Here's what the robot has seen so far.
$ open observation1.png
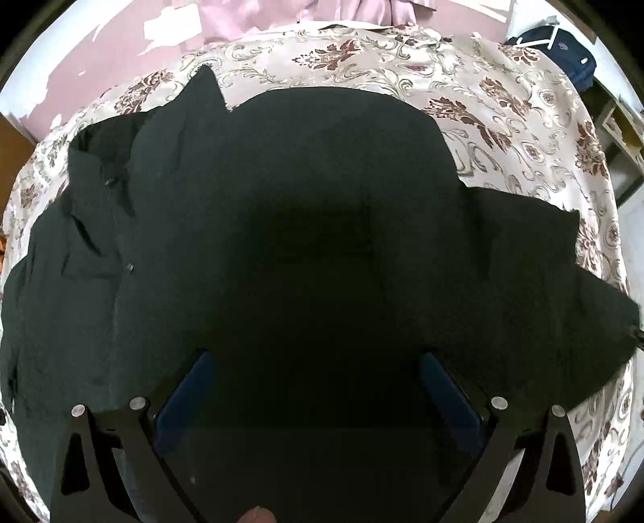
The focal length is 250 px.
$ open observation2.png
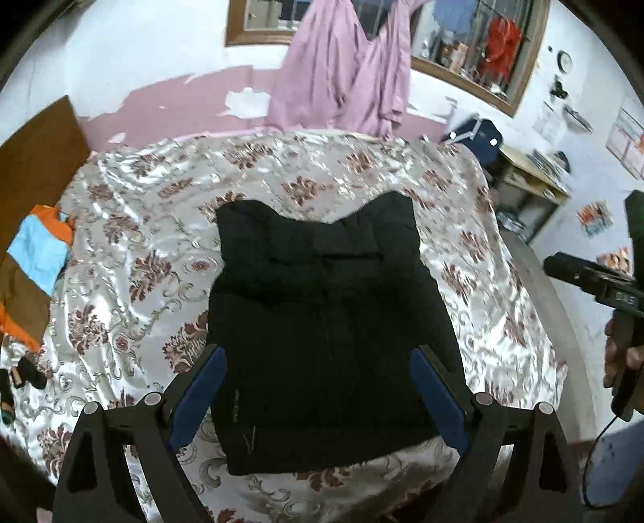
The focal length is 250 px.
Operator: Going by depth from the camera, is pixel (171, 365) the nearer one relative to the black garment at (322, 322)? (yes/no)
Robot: yes
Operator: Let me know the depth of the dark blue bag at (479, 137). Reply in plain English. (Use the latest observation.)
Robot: Roughly 1017 millimetres.
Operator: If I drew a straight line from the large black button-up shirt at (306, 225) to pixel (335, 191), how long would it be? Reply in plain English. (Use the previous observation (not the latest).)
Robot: I get 29 millimetres.
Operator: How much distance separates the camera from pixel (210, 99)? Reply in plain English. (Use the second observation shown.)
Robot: It's 876 millimetres away.
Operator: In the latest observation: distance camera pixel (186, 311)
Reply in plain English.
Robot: Maybe 441 millimetres.
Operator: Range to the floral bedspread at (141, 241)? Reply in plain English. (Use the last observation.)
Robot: 596 millimetres or so.
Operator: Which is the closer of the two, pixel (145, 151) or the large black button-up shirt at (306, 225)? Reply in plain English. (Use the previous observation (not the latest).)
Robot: That's the large black button-up shirt at (306, 225).
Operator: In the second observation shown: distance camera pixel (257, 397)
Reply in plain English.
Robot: Pixel (257, 397) sits about 371 millimetres away.
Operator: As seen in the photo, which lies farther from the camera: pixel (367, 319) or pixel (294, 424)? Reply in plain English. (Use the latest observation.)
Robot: Pixel (367, 319) lies farther out.
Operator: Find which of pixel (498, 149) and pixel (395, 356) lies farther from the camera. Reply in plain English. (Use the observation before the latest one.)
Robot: pixel (498, 149)
